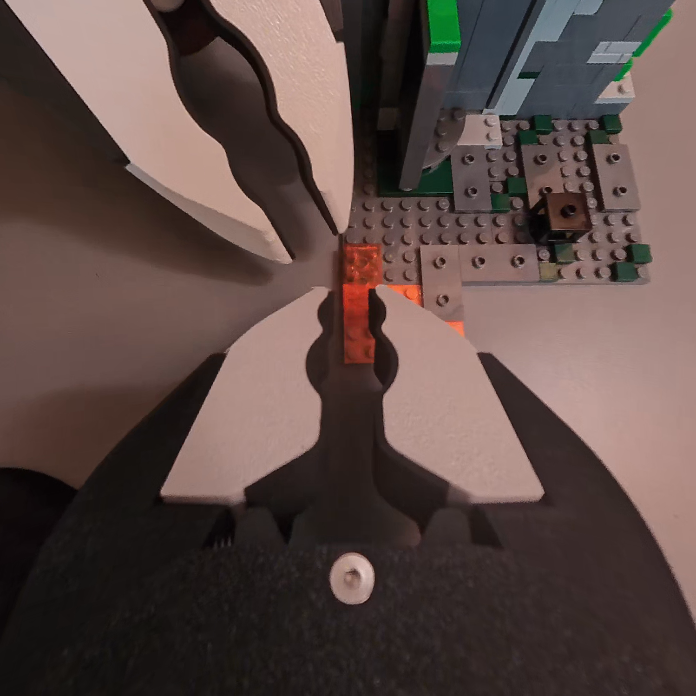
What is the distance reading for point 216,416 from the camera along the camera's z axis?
0.079m

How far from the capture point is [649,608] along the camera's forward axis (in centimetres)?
5.3

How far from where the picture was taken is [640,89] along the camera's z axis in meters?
0.171

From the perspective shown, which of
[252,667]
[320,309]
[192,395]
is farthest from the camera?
[320,309]

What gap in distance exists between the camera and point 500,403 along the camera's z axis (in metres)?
0.082

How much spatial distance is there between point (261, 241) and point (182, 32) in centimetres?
7.9

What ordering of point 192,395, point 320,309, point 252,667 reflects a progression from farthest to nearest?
point 320,309 > point 192,395 > point 252,667

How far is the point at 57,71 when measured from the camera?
0.281ft

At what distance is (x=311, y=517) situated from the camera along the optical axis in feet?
0.464

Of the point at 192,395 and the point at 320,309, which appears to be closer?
the point at 192,395

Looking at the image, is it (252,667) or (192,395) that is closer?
(252,667)

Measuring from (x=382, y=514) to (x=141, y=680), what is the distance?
0.106 m

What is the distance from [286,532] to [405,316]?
0.088 metres

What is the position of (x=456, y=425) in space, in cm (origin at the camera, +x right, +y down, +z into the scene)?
(2.2, 1.5, 7.7)

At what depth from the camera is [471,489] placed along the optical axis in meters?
0.066

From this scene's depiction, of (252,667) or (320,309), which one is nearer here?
(252,667)

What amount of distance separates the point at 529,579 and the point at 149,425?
71mm

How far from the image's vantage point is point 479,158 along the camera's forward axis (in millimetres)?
160

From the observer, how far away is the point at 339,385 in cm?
14.9

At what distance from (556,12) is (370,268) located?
0.355 ft

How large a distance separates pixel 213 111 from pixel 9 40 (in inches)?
3.96

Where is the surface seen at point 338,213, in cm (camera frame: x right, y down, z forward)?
(-0.3, -4.7, 12.4)

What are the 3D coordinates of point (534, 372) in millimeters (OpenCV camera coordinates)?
(75, 9, 150)
